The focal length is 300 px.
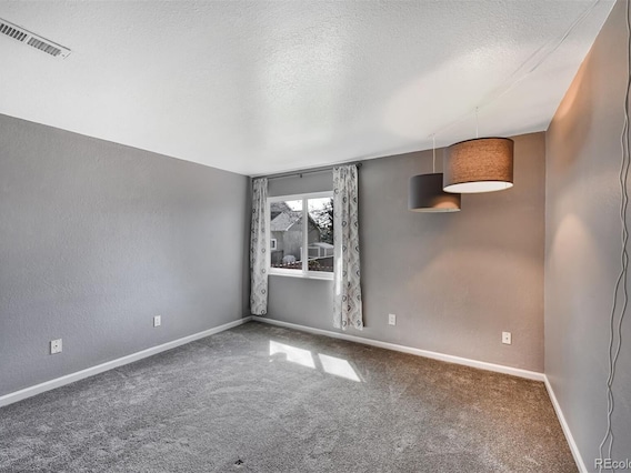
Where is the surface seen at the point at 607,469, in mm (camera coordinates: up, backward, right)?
(-1100, -1464, 1376)

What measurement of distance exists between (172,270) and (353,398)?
2.64m

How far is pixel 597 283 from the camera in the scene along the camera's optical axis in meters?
1.62

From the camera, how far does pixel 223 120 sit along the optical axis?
268 cm

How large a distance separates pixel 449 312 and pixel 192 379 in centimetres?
283

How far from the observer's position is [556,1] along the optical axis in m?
1.39

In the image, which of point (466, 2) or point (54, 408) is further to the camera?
point (54, 408)

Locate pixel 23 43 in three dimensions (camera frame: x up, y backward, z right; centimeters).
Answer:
(105, -164, -160)

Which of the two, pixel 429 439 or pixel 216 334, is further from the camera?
pixel 216 334

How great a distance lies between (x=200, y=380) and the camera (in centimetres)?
298

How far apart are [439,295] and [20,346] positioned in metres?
4.10

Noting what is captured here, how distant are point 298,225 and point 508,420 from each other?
3.38 meters

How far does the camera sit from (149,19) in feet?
4.82

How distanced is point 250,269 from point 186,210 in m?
1.49

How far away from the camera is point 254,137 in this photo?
10.2 feet

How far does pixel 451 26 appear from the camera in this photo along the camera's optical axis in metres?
1.53

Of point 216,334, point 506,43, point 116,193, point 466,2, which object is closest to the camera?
point 466,2

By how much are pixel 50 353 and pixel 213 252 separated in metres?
2.09

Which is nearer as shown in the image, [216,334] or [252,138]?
[252,138]

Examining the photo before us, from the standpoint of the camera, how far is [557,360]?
2.50 m

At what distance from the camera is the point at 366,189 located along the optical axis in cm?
403

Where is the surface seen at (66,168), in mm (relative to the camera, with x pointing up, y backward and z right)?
(657, -2896, -2403)

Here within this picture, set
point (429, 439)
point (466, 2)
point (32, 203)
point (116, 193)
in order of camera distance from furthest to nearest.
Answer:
1. point (116, 193)
2. point (32, 203)
3. point (429, 439)
4. point (466, 2)
